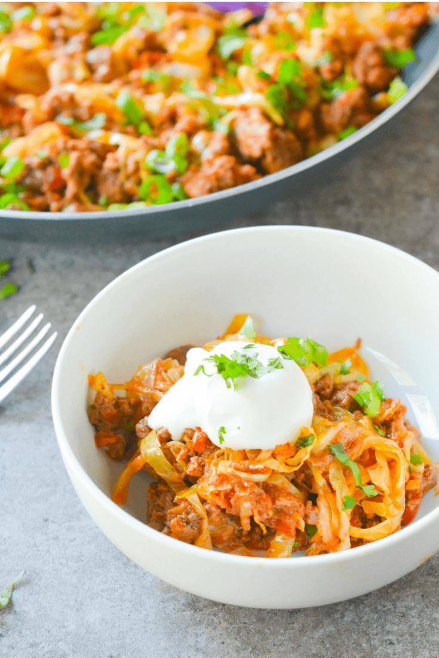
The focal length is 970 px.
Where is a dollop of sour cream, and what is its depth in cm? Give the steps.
Position in the image: (239, 405)
Edge pixels: (156, 405), (311, 400)
Size in the image = sqrt((311 - 156)**2 + (405 - 400)**2) = 155 px
Real size ~ 5.4 cm
Distance = focal length * real size / size in the image = 970 * 5.4 / 155 = 33.8 cm
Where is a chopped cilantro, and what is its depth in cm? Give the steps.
Position in the image: (352, 467)
Edge pixels: (331, 443), (373, 496)
Size in the image = sqrt((373 - 331)**2 + (496 - 443)**2) = 68 px
Real size ~ 2.3 cm
Distance = focal length * real size / size in the image = 970 * 2.3 / 68 = 32.8 cm
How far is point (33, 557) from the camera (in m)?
0.37
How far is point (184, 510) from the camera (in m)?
0.34
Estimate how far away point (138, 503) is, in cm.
36.1
